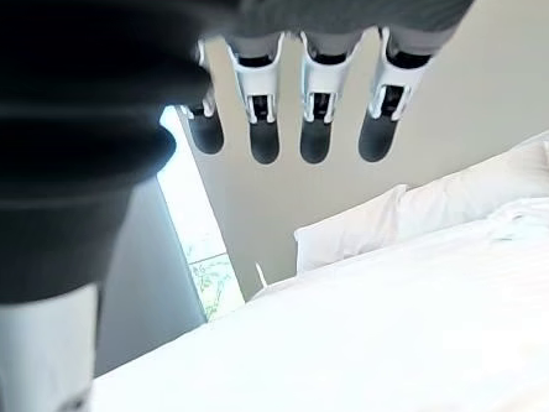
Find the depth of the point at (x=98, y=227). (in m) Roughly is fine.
The point at (x=98, y=227) sits about 0.06 meters away.
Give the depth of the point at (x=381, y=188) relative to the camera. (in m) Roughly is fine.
It's roughly 1.19 meters from the lens.
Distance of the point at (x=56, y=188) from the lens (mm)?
About 52 millimeters from the camera.
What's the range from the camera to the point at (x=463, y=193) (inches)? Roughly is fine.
Roughly 40 inches.
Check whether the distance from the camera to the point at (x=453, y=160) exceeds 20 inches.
yes
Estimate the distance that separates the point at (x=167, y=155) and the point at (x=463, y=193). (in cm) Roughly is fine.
Looks like 107 centimeters.
